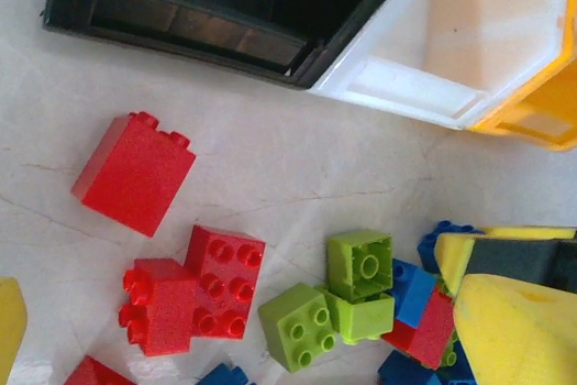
Question: How far forward until the jaws are level with the blue lego located at (413, 285)?
Answer: About 11.4 centimeters

Question: How far is the red plastic brick located at (130, 180) in front of your fingers, counting only the gripper's forward direction?
Answer: About 7.5 centimeters

Question: How far forward of the tool tip is the red lego located at (157, 315), along the tool axis?
Answer: About 5.6 centimeters

Question: Determine if the red plastic brick located at (130, 180) is positioned left of the end effector.
Answer: Yes

Question: sideways and vertical correction to aim the gripper at the red lego located at (157, 315)?
Answer: Left 3.2 centimeters / down 6.9 centimeters

Question: Side of the blue lego located at (413, 285) with respect to the end effector: left or right?
Answer: Right

